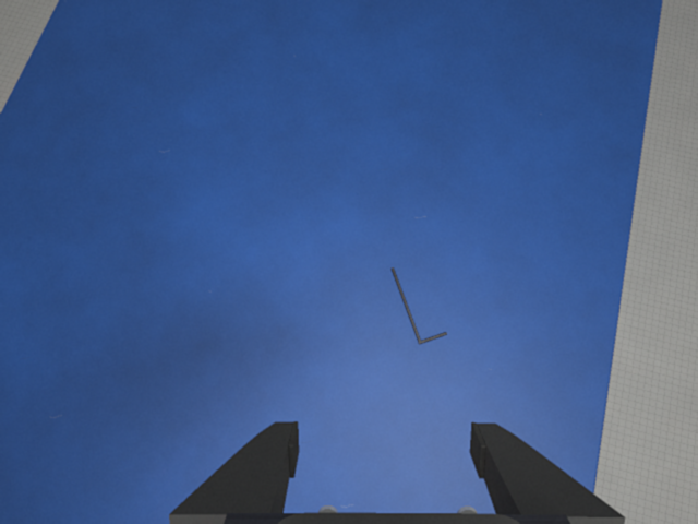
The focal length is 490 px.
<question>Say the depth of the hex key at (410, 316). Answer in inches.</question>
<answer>About 17.2 inches.</answer>
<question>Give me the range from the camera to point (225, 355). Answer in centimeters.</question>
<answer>About 43.1 centimeters.</answer>
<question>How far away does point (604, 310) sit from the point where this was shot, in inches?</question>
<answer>About 17.3 inches.</answer>
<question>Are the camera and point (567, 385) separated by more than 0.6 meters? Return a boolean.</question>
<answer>False</answer>
